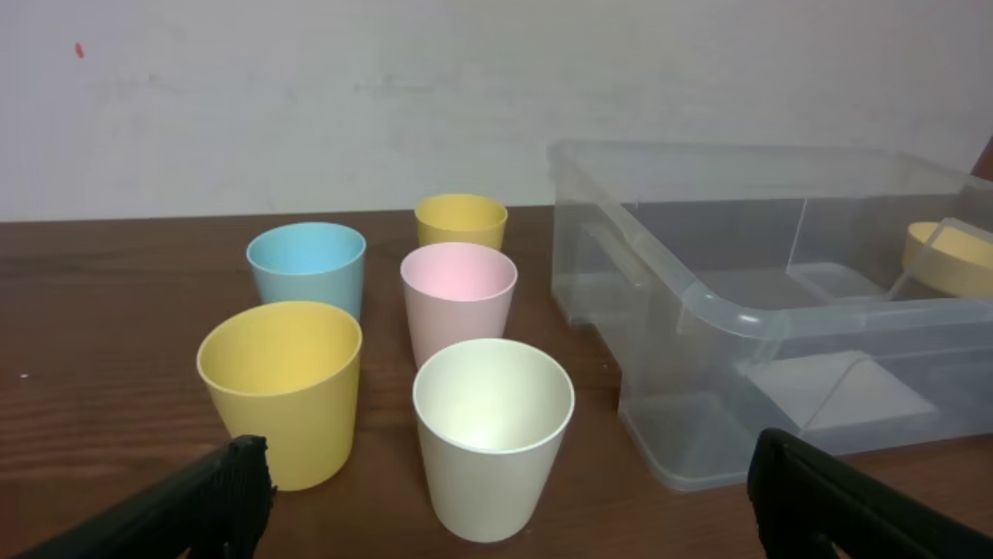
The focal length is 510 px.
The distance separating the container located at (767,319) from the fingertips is eighteen centimetres.
